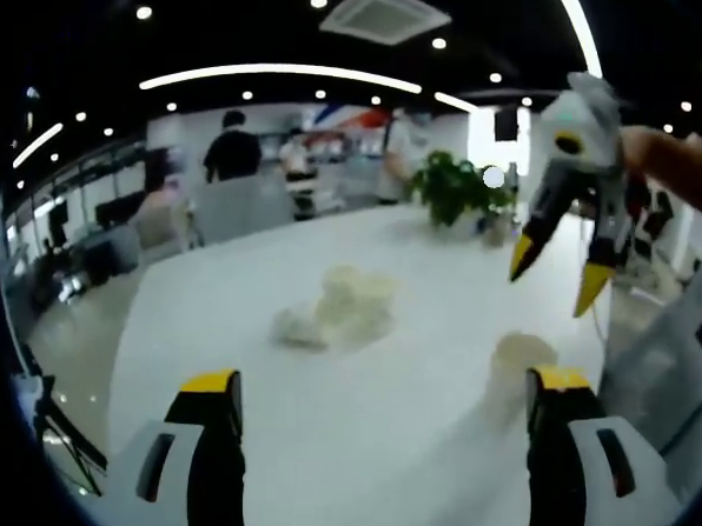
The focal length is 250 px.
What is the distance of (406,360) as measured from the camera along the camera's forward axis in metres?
0.341

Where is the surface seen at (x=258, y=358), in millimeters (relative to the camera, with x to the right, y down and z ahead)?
(-149, 148, 358)

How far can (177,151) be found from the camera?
215.1cm

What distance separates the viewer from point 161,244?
1.416m

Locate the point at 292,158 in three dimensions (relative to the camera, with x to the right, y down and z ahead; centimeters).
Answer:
(-106.7, -184.8, 412.1)

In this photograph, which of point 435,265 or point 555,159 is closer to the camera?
point 555,159

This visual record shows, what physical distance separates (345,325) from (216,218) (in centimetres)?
86.4

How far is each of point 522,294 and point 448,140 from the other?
628.3 cm

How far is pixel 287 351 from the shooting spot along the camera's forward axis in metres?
0.374

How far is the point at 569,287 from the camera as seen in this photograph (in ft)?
1.504

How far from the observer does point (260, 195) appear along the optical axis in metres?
1.092

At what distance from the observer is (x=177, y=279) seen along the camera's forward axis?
2.136ft

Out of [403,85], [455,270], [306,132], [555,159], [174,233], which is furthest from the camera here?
[306,132]

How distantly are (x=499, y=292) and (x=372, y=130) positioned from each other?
571.9cm

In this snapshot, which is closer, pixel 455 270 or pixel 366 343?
pixel 366 343

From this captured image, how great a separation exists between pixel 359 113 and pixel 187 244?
4.986 meters

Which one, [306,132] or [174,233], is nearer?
[174,233]

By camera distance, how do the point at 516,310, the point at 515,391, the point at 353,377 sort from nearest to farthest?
1. the point at 515,391
2. the point at 353,377
3. the point at 516,310

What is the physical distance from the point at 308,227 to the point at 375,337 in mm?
756

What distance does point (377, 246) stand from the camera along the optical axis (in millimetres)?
803

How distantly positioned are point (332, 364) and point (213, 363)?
20.0cm

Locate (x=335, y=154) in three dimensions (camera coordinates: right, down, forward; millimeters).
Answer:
(-376, -2301, 5018)

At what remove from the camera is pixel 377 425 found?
246 millimetres
